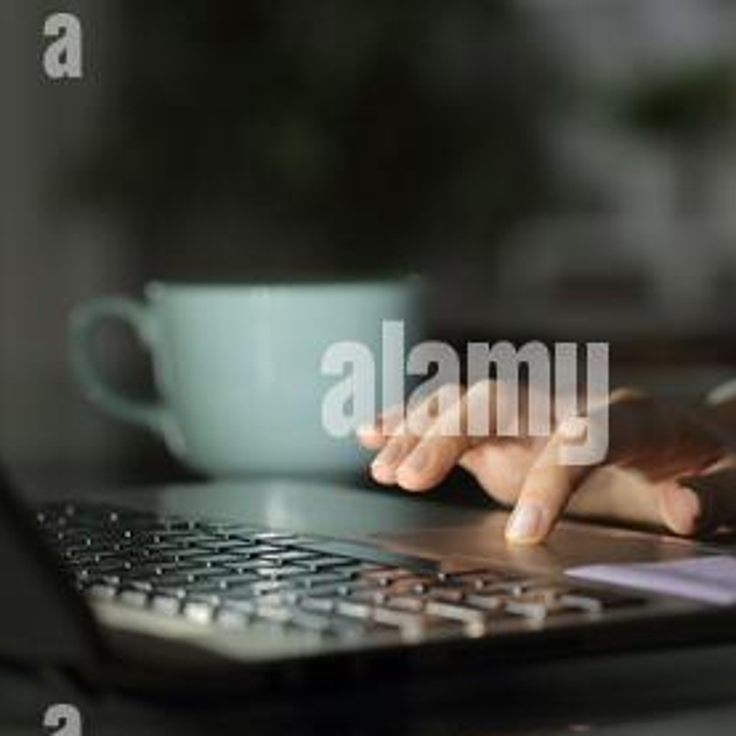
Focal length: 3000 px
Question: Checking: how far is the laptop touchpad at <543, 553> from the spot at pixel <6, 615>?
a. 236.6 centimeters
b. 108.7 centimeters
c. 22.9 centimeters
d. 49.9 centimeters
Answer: c. 22.9 centimeters

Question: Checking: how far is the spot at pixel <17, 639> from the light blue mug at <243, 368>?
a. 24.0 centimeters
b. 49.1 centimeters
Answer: b. 49.1 centimeters

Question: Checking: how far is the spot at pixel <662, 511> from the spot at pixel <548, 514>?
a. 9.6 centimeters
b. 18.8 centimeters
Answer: a. 9.6 centimeters

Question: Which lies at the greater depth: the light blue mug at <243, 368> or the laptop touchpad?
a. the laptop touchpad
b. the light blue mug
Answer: b. the light blue mug

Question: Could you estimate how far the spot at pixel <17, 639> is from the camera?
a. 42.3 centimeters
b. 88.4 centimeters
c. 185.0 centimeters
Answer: b. 88.4 centimeters

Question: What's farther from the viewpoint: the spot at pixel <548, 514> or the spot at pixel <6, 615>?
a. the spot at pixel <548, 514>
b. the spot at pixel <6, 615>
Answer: a. the spot at pixel <548, 514>

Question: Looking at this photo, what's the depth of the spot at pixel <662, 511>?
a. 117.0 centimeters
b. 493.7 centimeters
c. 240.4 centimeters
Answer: a. 117.0 centimeters

